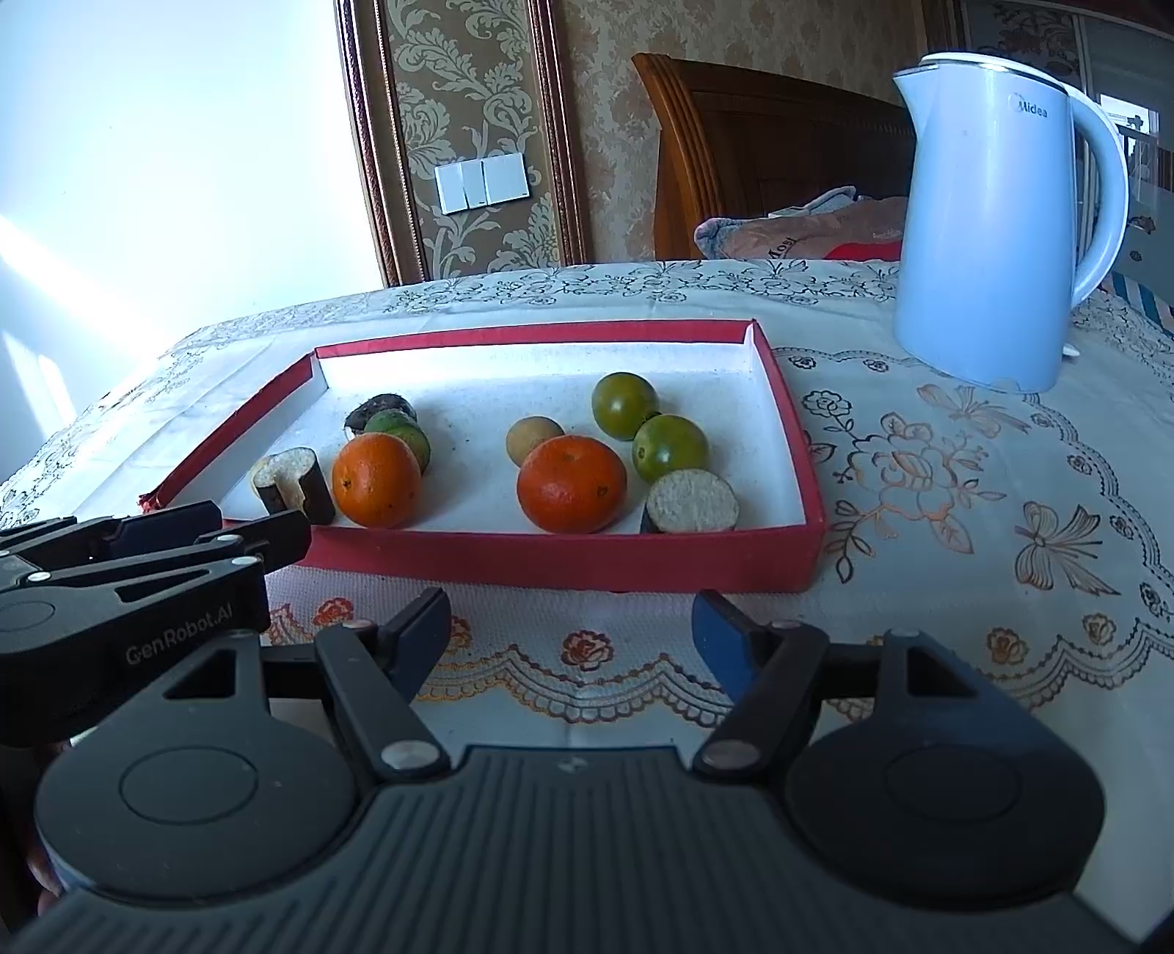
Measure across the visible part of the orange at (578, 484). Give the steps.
Physical size ≈ 4.4 cm
Endpoints: (516, 484), (625, 484)
Apparent size = 625 - 516 = 109 px
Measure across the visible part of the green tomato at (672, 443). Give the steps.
Physical size ≈ 3.3 cm
Endpoints: (632, 455), (705, 435)
Apparent size = √((705 - 632)² + (455 - 435)²) = 76 px
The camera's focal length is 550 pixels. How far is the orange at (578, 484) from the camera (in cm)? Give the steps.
Distance = focal length × physical size / apparent size = 550 × 4.4 / 109 = 22.2 cm
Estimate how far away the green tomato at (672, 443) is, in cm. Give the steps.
Distance = focal length × physical size / apparent size = 550 × 3.3 / 76 = 23.9 cm
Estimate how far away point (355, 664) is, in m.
0.07
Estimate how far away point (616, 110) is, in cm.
101.6
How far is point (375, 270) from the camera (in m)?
0.87
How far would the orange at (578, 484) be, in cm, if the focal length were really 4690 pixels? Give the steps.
Distance = focal length × physical size / apparent size = 4690 × 4.4 / 109 = 189.3 cm
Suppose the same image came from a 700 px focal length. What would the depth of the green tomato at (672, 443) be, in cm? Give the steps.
Distance = focal length × physical size / apparent size = 700 × 3.3 / 76 = 30.4 cm
